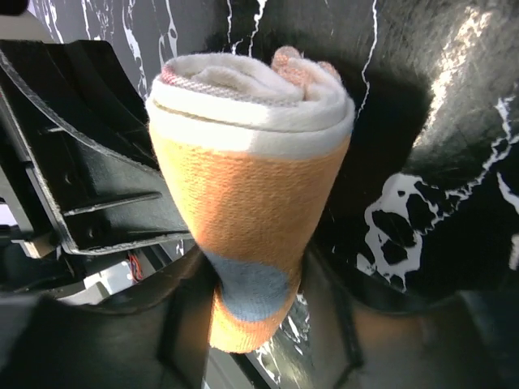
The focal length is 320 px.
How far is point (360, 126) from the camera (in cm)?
10.9
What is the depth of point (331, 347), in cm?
7.7
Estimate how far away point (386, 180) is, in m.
0.11
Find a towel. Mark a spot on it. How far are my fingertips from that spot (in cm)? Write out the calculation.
Where the fingertips would meet: at (258, 239), depth ≈ 14.9 cm
Towel: at (249, 135), depth ≈ 7.6 cm
Ahead = object depth - fingertip depth = 7.6 - 14.9 = -7.3 cm
Right of the fingertips ≈ -0.1 cm
Down from the fingertips ≈ -3.4 cm
Total distance = sqrt(ahead^2 + right^2 + down^2) = sqrt((-7.3)^2 + (-0.1)^2 + (-3.4)^2) = 8.1 cm
